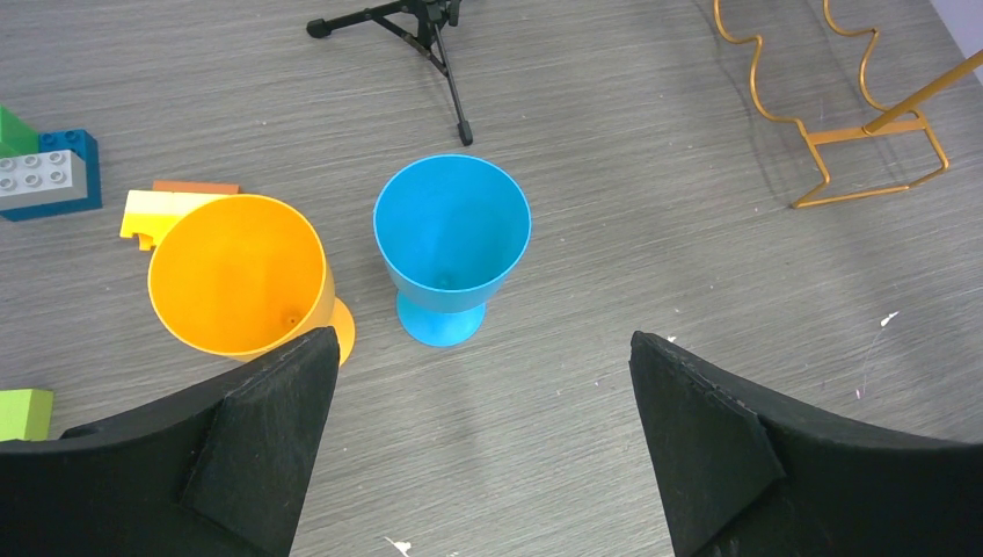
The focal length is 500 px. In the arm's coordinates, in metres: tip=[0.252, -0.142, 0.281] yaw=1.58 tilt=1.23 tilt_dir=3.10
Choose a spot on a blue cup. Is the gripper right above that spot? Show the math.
Blue cup: at (452, 217)
Spot straight below the gripper: (435, 417)
Error right in the image ≈ 0.002 m
Error up in the image ≈ 0.122 m
Image right, in the arm's axes = (cos(yaw), sin(yaw)) = (cos(1.58), sin(1.58)) = (-0.009, 1.000)
Image up, in the arm's axes = (-sin(yaw), cos(yaw)) = (-1.000, -0.009)
Move = error right * image right + error up * image up = 0.002 * (-0.009, 1.000) + 0.122 * (-1.000, -0.009) = (-0.122, 0.001) m
New position = tip + move = (0.252, -0.142) + (-0.122, 0.001) = (0.130, -0.141) m
Distance to move = sqrt((-0.122)^2 + 0.001^2) = 0.122 m
Lined up (within 0.02 m)? 0.122 >= 0.02, so no
